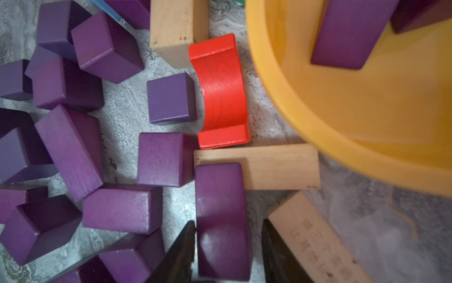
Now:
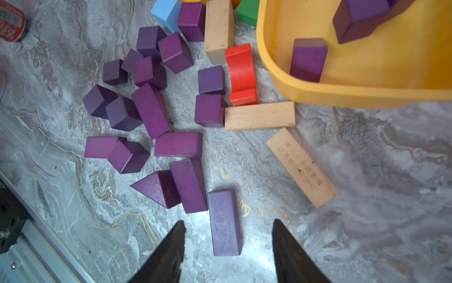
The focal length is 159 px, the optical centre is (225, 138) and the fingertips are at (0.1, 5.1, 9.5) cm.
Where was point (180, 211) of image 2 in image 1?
out of view
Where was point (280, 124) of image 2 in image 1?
[293, 185]
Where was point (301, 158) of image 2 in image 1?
[333, 252]
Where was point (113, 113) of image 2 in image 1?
[6, 158]
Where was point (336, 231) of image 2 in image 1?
out of view
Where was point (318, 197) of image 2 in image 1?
out of view
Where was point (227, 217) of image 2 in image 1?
out of view
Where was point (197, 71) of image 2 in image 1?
[148, 81]
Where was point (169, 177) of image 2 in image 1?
[107, 277]
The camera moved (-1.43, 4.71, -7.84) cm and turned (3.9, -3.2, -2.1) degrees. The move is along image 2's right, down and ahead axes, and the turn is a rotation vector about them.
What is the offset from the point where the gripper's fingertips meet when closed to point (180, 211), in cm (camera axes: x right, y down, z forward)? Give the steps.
In image 1: out of view, so can't triangulate
Depth ≈ 20.0 cm
Right of the camera ≈ -5.7 cm
Down from the camera ≈ 8.6 cm
From the fingertips = (right, down, depth) - fingertips = (-5.7, 8.6, 20.0) - (0.1, 5.1, 9.5) = (-5.8, 3.5, 10.5) cm
Between the fingers? no
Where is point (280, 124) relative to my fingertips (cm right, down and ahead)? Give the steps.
In image 1: (293, 185)
Lens distortion: small
Without the rotation = (293, 185) rotated by (-3.9, 3.2, 2.1) degrees = (303, 201)
Parallax in y = 201 - 124 = 77 px
Pixels from centre = 201 - 138 = 63 px
Depth = (focal length · move down - pixels from centre · move ahead) / parallax = (159 · 4.71 - 63 · (-7.84)) / 77 = (748.89 - (-493.92)) / 77 = 1242.81 / 77 = 16.1 cm
Right of the camera = (x - centre x) · depth / focal length = (280 - 225) · 16.1 / 159 = 5.6 cm
Down from the camera = (y - centre y) · depth / focal length = (124 - 138) · 16.1 / 159 = -1.4 cm
From the fingertips = (right, down, depth) - fingertips = (5.6, -1.4, 16.1) - (0.1, 5.1, 9.5) = (5.5, -6.5, 6.6) cm
Between the fingers? no
